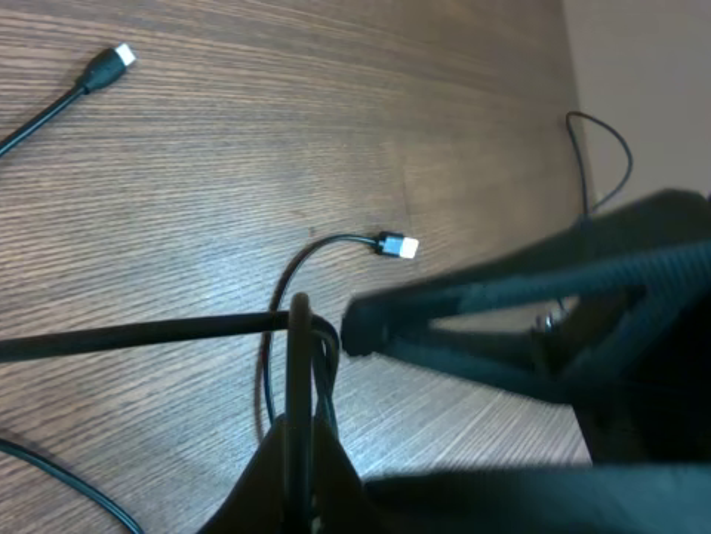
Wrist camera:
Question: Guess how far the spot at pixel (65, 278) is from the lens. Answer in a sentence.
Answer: The distance between the lens and the spot at pixel (65, 278) is 16.1 centimeters.

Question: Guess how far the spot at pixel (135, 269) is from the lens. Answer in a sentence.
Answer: The distance between the lens and the spot at pixel (135, 269) is 18.1 centimeters.

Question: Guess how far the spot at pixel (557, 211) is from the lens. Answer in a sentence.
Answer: The distance between the lens and the spot at pixel (557, 211) is 56.7 centimeters.

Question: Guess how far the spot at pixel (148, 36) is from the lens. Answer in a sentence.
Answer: The distance between the lens and the spot at pixel (148, 36) is 19.5 centimeters.

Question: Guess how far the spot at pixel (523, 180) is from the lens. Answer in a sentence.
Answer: The distance between the lens and the spot at pixel (523, 180) is 49.9 centimeters.

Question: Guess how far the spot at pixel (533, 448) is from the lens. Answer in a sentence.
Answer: The distance between the lens and the spot at pixel (533, 448) is 46.0 centimeters.

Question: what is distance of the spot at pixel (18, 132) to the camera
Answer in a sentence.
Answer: In this image, the depth of the spot at pixel (18, 132) is roughly 15.1 centimeters.

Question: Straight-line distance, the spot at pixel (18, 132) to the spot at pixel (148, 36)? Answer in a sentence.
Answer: From the spot at pixel (18, 132) to the spot at pixel (148, 36) it is 7.3 centimeters.

